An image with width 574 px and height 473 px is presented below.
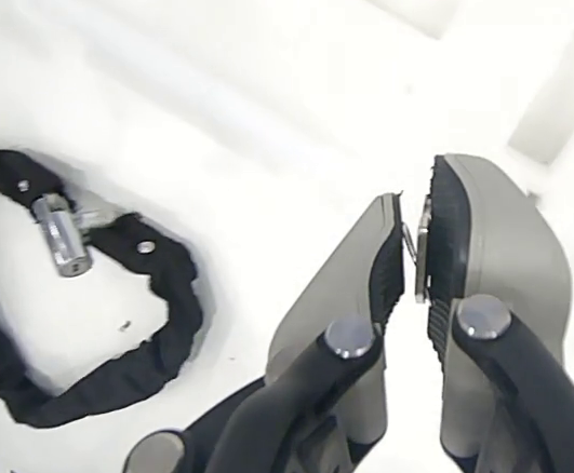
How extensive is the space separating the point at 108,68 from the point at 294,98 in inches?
5.17

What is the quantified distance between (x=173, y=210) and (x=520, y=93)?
216mm

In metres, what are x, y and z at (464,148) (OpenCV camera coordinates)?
(0.075, -0.038, 0.217)

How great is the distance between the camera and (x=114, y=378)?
38.7cm

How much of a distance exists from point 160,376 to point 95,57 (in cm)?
19.7

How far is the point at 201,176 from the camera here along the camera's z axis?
0.319 metres

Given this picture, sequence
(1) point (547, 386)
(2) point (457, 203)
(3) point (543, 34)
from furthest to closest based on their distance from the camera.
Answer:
(3) point (543, 34) → (2) point (457, 203) → (1) point (547, 386)

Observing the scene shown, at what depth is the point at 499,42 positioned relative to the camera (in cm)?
19.5

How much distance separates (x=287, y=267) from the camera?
12.48 inches

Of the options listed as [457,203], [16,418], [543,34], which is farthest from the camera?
[16,418]

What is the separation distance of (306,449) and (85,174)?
30.8 cm

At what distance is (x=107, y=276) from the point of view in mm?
377

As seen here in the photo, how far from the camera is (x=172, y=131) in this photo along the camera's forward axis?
0.316 m

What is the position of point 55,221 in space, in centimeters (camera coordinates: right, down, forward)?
(-12.8, -0.9, 33.2)

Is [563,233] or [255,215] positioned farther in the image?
[255,215]

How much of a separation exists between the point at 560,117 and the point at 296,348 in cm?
16.6

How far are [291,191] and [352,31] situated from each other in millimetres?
103

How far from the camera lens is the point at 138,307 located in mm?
375

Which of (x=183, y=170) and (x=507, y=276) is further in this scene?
(x=183, y=170)

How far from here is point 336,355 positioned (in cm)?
8.6

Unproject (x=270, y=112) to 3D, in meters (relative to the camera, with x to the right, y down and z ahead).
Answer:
(-0.009, -0.058, 0.248)

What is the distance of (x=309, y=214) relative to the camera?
11.73 inches

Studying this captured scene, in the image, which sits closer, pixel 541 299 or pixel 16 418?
pixel 541 299
